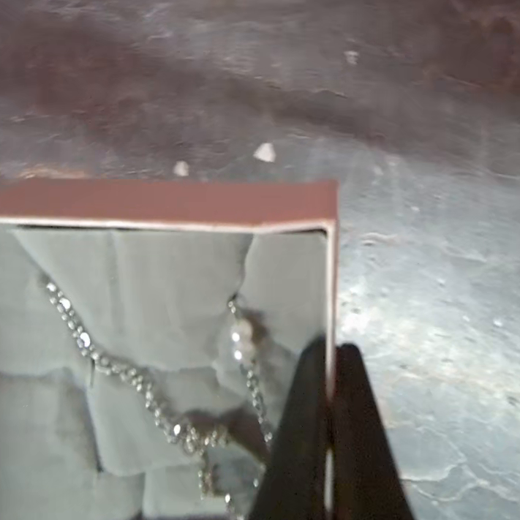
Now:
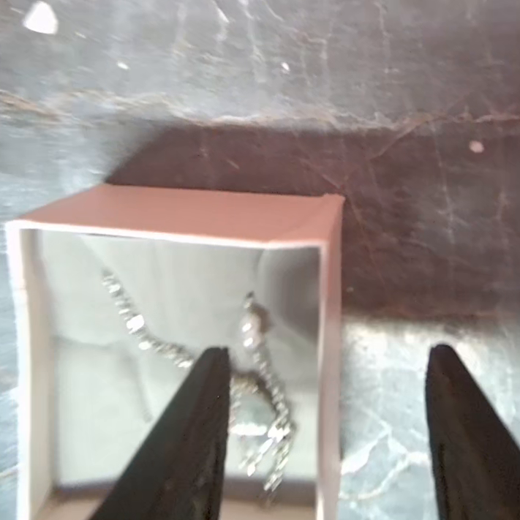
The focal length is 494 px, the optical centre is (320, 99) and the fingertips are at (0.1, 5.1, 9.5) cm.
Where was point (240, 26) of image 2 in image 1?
[388, 178]
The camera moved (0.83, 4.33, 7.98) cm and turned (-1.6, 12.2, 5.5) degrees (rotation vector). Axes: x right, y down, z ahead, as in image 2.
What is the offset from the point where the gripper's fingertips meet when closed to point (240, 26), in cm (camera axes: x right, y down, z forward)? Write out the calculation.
Same point in image 1: (388, 178)
Lens distortion: small, but non-square pixels can throw off triangulation
Depth ~ 13.4 cm
Right of the camera ~ -2.2 cm
Down from the camera ~ -1.8 cm
Offset = (right, down, depth) - fingertips = (-2.2, -1.8, 13.4) - (0.1, 5.1, 9.5) = (-2.3, -6.9, 3.9) cm
Between the fingers? no
